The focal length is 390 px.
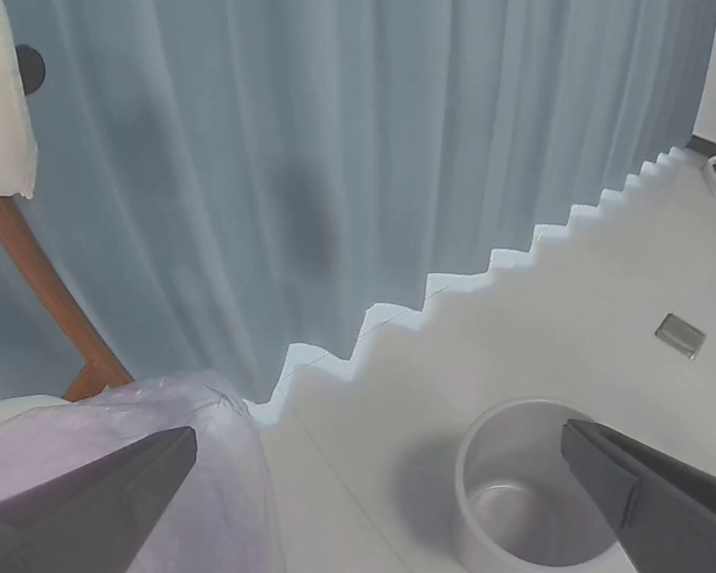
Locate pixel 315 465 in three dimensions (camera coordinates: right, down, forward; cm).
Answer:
(-7.7, 32.5, 69.0)

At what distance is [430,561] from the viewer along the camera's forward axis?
0.555m

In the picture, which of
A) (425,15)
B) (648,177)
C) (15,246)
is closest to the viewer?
(15,246)

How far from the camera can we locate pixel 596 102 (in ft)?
3.044

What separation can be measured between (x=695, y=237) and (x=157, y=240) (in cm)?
157.4

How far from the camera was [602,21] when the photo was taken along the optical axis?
29.10 inches

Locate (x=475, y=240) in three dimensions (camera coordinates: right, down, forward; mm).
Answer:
(286, -108, 928)

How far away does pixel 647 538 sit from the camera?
0.189ft

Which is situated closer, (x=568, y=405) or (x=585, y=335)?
(x=568, y=405)

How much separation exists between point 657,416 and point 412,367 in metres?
0.536

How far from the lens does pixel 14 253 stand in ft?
0.884

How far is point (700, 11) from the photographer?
0.990 metres

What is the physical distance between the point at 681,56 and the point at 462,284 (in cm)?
128.1

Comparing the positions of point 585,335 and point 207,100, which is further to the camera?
point 585,335

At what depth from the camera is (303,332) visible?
0.824m

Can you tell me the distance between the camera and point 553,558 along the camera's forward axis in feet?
1.650

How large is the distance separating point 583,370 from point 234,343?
716mm

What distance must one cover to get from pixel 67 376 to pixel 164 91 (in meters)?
0.461

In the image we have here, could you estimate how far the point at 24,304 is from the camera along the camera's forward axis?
45.3 cm

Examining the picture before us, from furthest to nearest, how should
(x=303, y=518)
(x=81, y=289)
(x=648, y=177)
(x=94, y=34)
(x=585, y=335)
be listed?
(x=648, y=177) > (x=585, y=335) > (x=303, y=518) > (x=81, y=289) > (x=94, y=34)

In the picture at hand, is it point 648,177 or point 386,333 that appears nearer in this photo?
point 386,333

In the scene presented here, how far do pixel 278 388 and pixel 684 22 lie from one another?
1.775 meters

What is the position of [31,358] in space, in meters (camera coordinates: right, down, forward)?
(-0.466, 0.115, 0.471)
